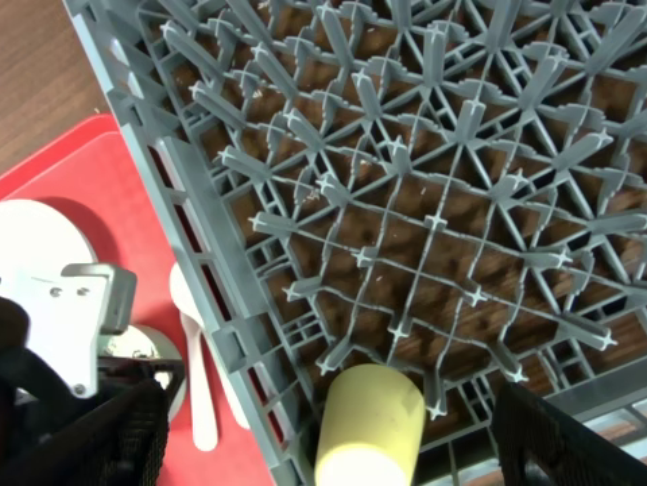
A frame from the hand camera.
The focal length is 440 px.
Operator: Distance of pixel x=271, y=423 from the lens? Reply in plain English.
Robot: I'd estimate 32.0 cm.
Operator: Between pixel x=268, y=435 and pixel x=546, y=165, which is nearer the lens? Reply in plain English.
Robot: Pixel x=268, y=435, it seems.
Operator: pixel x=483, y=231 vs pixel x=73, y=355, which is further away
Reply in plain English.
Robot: I think pixel x=483, y=231.
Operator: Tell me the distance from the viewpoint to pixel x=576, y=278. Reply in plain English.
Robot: About 31.9 cm.
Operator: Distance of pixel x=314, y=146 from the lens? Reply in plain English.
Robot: It's 35.6 cm away.
